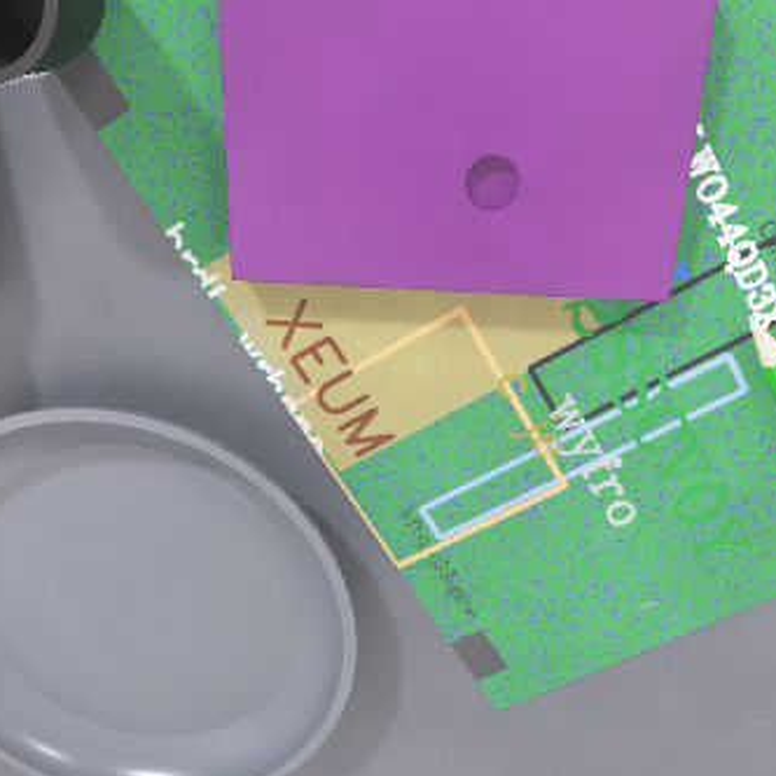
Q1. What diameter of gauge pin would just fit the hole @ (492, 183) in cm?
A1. 1.6

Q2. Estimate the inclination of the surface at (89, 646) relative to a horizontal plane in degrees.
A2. 0

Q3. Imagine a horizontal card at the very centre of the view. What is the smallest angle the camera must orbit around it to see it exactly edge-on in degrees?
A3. 69

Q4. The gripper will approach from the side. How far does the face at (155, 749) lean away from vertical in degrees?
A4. 59

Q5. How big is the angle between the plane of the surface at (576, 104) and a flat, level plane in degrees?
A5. 0

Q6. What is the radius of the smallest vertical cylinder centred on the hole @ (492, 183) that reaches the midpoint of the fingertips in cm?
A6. 5.1

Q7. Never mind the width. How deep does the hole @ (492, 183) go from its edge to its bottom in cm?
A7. 0.5

